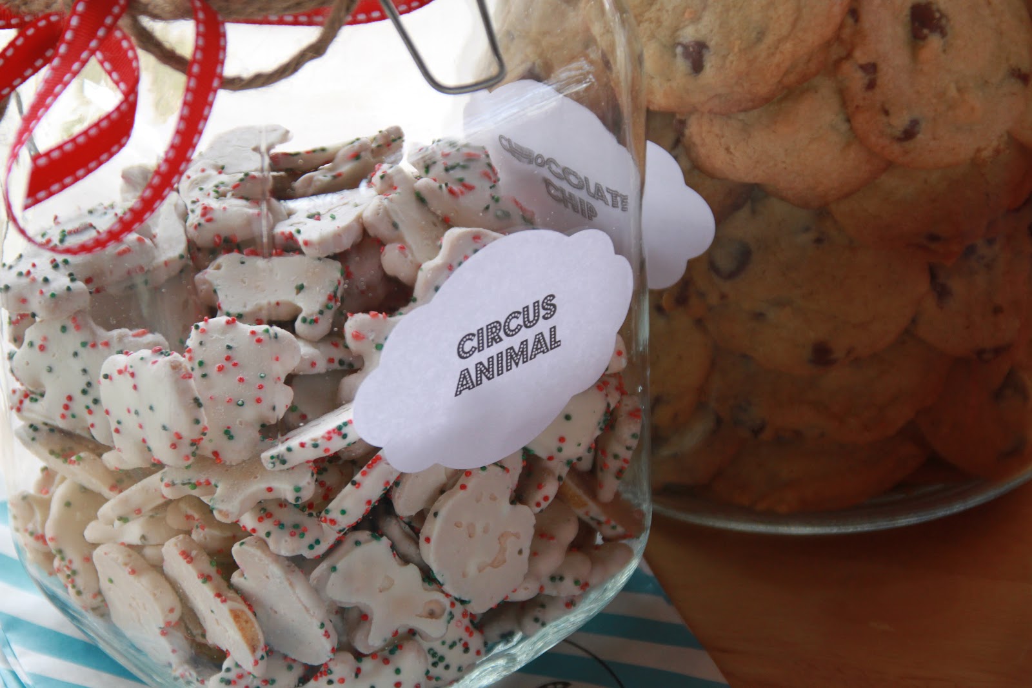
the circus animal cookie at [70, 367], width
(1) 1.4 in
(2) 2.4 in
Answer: (1) 1.4 in
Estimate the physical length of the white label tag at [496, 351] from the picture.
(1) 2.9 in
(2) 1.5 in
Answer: (1) 2.9 in
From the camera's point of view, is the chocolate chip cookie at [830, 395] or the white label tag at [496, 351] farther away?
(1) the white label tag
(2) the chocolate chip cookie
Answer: (2) the chocolate chip cookie
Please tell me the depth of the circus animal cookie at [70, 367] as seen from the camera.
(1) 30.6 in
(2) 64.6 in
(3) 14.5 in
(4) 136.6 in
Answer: (3) 14.5 in
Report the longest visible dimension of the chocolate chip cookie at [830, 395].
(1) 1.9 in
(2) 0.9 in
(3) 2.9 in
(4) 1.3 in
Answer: (3) 2.9 in
